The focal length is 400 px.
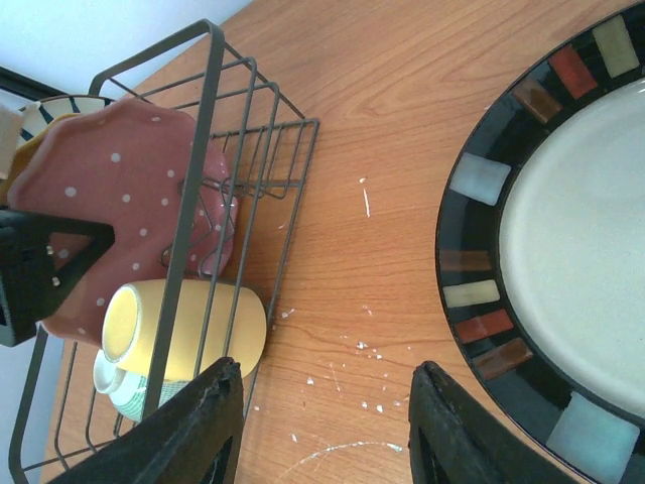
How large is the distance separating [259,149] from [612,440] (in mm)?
350

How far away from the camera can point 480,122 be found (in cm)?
22.3

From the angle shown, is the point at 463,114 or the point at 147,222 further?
the point at 147,222

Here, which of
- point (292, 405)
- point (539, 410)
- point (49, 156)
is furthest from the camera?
point (292, 405)

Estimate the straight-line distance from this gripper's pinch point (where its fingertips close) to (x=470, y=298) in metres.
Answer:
0.14

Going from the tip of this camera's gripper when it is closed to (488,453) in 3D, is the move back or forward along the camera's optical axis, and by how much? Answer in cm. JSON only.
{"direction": "back", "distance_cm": 4.0}

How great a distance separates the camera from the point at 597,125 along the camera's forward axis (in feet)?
0.65

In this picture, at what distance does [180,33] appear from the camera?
276 millimetres

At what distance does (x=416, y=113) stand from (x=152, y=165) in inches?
8.15

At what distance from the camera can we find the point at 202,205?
0.36 meters

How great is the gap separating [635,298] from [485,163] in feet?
0.32

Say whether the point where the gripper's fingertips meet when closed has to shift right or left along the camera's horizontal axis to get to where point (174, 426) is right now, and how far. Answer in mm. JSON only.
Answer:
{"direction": "left", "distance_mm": 24}

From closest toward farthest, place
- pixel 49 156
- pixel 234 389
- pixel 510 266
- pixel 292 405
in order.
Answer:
pixel 234 389
pixel 510 266
pixel 49 156
pixel 292 405

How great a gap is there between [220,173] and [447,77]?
218mm

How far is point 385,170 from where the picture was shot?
0.970ft

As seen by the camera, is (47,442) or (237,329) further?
(47,442)

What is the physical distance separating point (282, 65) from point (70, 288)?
0.29 meters

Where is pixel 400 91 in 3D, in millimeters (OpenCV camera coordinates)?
(60, -113, 300)

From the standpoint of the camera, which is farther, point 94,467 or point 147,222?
point 147,222

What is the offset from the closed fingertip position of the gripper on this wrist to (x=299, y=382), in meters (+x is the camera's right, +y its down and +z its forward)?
(-0.019, 0.081, 0.217)

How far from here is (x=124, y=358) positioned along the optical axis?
26.1cm

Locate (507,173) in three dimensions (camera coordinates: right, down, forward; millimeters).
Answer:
(103, -37, 218)

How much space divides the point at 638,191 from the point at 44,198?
34.7 cm

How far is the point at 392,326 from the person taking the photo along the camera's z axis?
0.880 feet

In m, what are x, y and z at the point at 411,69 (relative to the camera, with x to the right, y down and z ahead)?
(0.068, -0.129, 0.296)

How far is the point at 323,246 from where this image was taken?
1.060 feet

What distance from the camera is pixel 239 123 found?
438 millimetres
